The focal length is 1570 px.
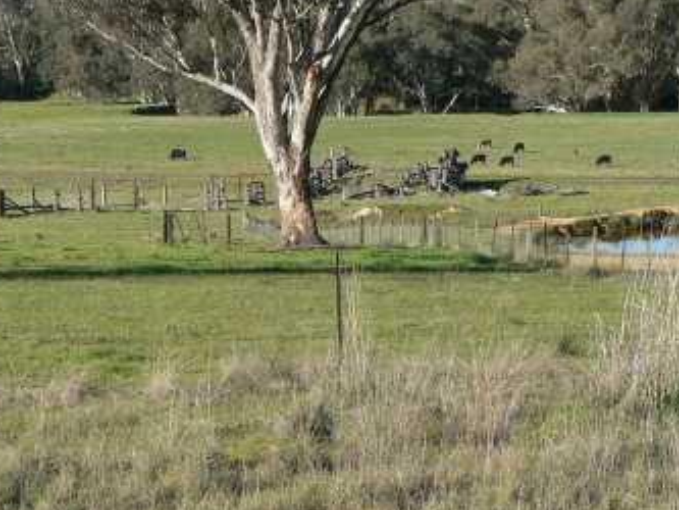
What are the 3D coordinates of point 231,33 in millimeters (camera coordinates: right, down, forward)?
(-5053, -10348, 73145)

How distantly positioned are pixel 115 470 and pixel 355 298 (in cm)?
1492

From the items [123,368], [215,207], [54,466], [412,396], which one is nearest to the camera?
[54,466]

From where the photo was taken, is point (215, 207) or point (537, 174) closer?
point (215, 207)

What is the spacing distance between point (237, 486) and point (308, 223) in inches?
1230

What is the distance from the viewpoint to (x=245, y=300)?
2792 centimetres

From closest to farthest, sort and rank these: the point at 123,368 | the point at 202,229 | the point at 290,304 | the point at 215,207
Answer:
the point at 123,368 → the point at 290,304 → the point at 202,229 → the point at 215,207

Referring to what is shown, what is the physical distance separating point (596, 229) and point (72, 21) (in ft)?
52.3

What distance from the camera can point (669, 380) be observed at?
13302mm

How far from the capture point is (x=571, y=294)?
2888 cm

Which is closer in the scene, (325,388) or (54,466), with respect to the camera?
(54,466)

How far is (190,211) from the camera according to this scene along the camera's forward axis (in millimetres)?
55639

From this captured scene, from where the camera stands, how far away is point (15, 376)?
17222mm

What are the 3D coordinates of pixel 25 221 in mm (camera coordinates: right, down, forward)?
(-10735, -1153, 53052)

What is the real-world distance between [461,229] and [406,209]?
7683 millimetres

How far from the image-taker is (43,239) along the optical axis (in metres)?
45.8

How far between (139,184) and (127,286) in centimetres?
3732

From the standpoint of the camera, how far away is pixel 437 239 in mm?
46170

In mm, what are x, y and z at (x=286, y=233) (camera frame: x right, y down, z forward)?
(-1422, -574, 41976)

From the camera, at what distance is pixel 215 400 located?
14360 mm

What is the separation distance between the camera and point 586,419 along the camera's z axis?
12499mm

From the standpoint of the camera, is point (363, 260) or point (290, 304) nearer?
point (290, 304)

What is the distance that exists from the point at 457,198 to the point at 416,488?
165 ft
